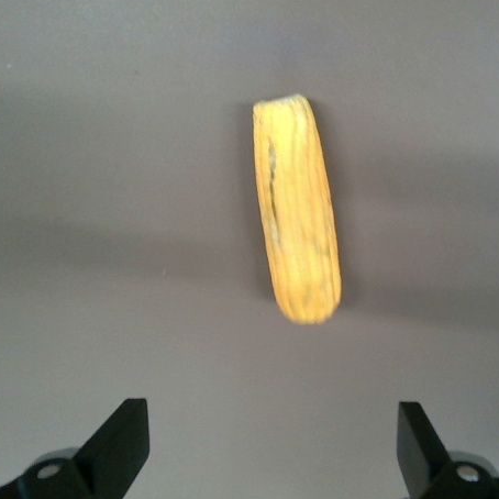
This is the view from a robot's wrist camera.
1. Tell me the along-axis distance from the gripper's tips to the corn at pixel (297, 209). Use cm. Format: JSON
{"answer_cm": 11.9}
